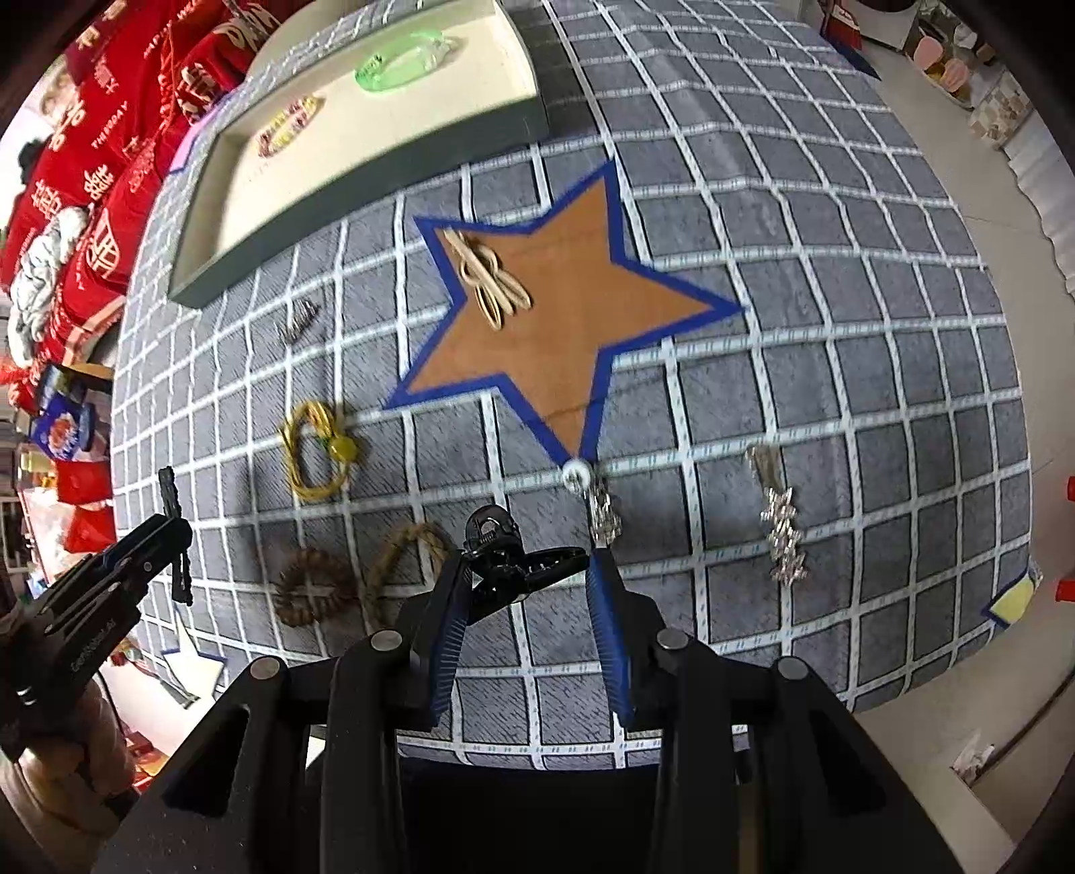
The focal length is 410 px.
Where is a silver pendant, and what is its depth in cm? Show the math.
Position in the image: (580, 481)
Opposite edges: (571, 459), (613, 541)
Span in the image = √((613 − 571)² + (541 − 459)²) = 92 px
Physical span ≈ 3.8 cm
Distance from the camera = focal length × physical span ÷ span in the image = 410 × 3.8 ÷ 92 = 16.9 cm
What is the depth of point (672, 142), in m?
0.160
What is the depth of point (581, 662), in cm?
16.5
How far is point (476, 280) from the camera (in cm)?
18.1
